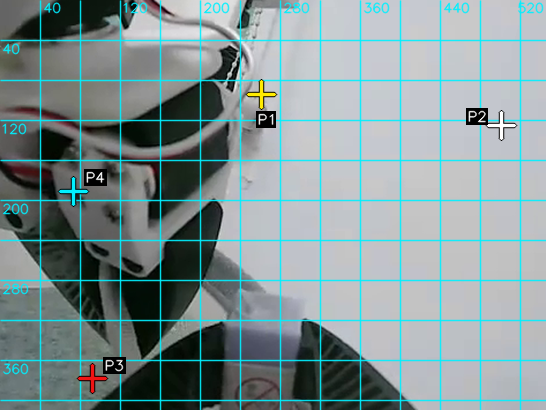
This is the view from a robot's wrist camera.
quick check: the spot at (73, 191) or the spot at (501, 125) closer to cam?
spot at (73, 191)
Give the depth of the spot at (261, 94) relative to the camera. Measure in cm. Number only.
59.6
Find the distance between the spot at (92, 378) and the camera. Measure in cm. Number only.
43.7
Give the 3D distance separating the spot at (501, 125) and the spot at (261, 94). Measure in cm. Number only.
26.9
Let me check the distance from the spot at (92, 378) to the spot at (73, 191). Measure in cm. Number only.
38.5
